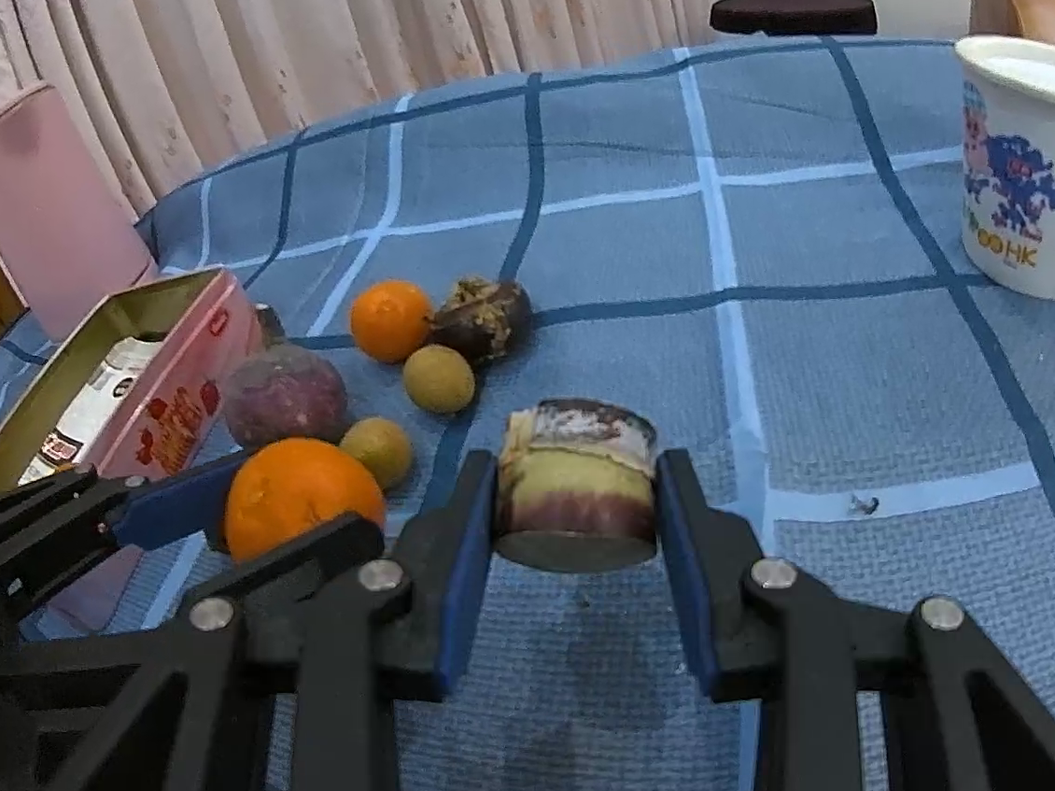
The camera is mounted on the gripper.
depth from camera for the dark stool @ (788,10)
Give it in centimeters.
163.3 centimeters.
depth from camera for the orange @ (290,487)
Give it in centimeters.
12.9 centimeters.
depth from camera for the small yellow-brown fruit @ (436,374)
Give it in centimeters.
20.7 centimeters.
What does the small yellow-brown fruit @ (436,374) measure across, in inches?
1.0 inches.
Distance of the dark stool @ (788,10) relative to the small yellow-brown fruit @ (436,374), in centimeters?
195.5 centimeters.
